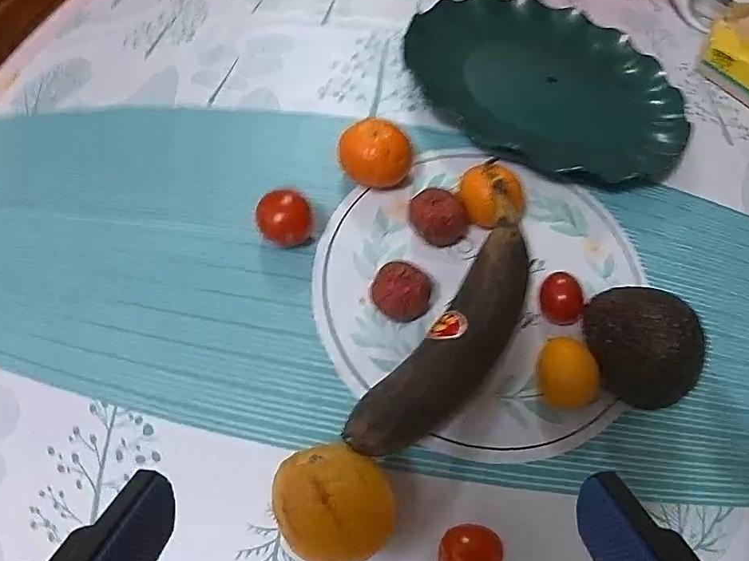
The estimated width of the small orange fruit seen at (374, 152) is four centimetres.
In camera coordinates, the dark green scalloped plate seen at (552, 90) has a depth of thirty-three centimetres.
The camera sees the avocado seen at (645, 339) at a depth of twenty centimetres.
The Euclidean distance from the small orange fruit seen at (374, 152) to the dark green scalloped plate seen at (552, 90) measures eighteen centimetres.
